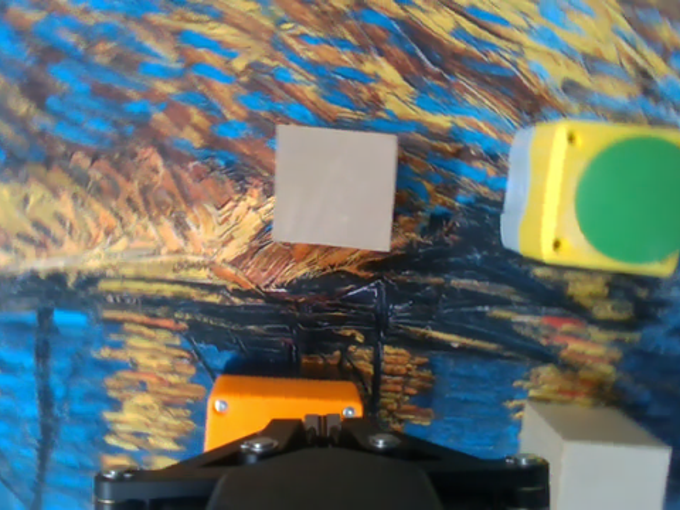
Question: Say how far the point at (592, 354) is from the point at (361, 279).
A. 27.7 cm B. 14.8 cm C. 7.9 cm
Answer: B

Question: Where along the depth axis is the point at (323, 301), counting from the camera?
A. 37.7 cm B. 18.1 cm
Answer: A

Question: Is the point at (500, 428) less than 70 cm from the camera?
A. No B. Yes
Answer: B

